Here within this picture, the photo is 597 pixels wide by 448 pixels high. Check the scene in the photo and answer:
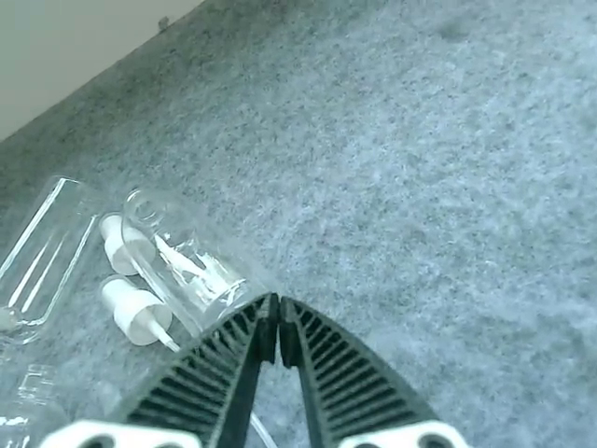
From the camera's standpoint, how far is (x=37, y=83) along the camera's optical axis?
372 mm

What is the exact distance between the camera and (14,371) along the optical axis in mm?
241

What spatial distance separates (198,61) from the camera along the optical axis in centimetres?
32.9

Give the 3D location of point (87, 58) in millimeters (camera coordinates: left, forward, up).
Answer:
(196, 373, 147)

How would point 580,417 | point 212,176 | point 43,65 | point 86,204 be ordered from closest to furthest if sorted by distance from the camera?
1. point 580,417
2. point 212,176
3. point 86,204
4. point 43,65

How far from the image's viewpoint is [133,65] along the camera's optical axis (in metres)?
0.366

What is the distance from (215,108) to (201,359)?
0.228 metres

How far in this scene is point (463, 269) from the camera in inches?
6.68

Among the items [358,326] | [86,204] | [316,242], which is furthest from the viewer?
[86,204]

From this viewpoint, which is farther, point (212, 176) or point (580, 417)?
point (212, 176)

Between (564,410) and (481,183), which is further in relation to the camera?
(481,183)

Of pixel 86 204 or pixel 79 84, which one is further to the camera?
pixel 79 84

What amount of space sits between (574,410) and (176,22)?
39.2cm

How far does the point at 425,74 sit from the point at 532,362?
0.156m

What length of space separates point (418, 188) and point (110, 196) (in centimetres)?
20.8

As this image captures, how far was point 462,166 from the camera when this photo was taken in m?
0.193

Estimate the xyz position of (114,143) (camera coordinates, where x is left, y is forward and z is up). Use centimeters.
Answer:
(14.7, 32.0, 6.1)

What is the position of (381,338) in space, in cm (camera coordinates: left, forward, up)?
(-2.9, 16.9, -4.6)

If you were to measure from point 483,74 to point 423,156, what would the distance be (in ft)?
0.183

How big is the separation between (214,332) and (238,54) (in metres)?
0.256

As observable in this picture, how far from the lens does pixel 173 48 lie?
35.4cm

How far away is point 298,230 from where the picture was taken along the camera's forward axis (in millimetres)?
212

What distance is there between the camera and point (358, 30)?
0.272 meters
